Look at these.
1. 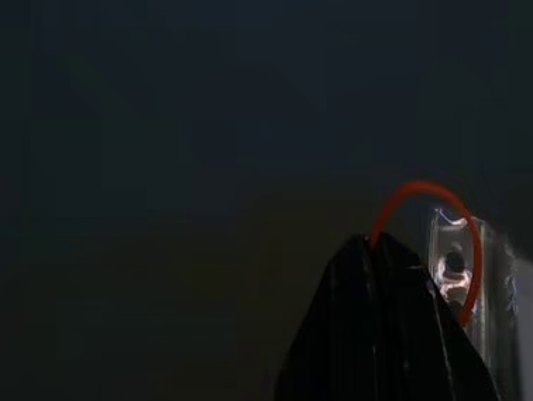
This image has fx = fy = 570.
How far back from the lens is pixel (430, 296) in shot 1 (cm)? 8.2
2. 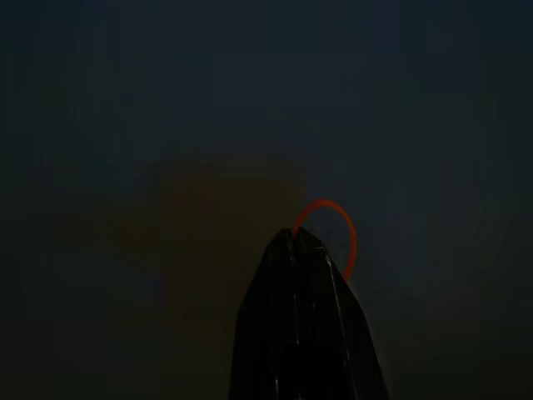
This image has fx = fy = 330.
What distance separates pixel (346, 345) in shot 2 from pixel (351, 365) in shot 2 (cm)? 0.4
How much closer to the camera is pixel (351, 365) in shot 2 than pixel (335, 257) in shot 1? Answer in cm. 3.3
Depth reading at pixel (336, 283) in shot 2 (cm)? 7.9
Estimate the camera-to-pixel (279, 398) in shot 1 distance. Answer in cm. 7.8
